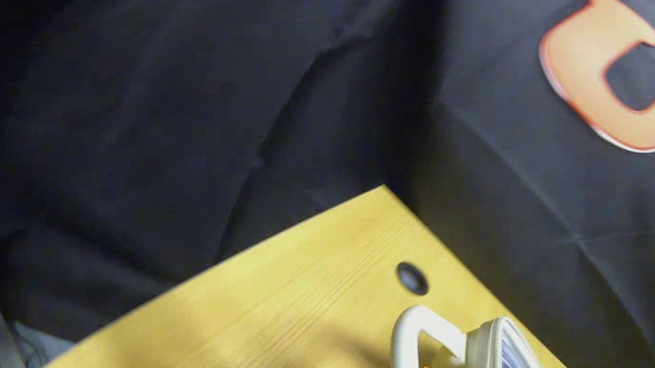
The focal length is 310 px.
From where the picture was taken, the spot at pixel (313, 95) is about 473 millimetres away.
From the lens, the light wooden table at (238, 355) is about 159 millimetres away.
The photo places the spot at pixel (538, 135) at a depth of 334 millimetres.
